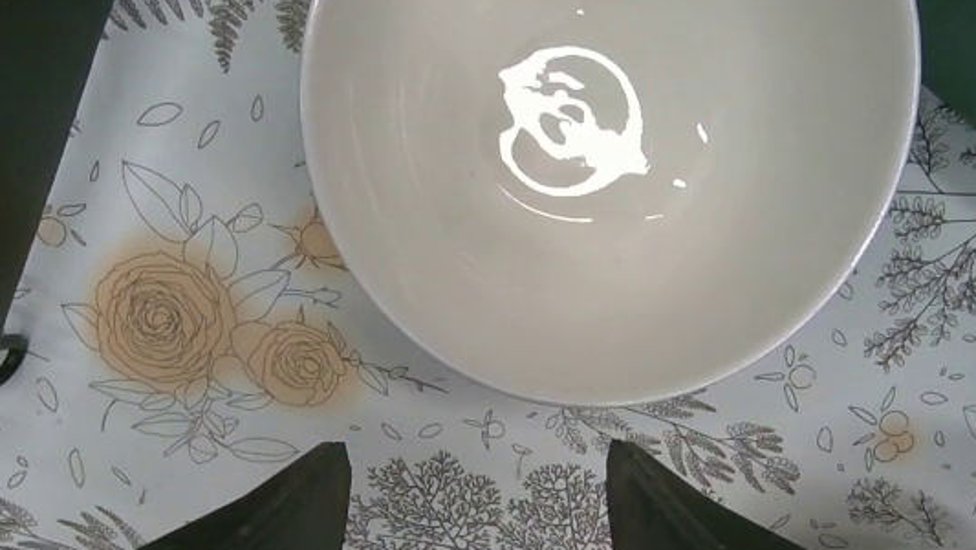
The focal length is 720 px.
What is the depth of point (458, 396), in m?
0.221
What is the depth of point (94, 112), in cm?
19.1
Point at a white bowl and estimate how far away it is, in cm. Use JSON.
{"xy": [610, 145], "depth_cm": 17.2}
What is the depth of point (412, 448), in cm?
22.5
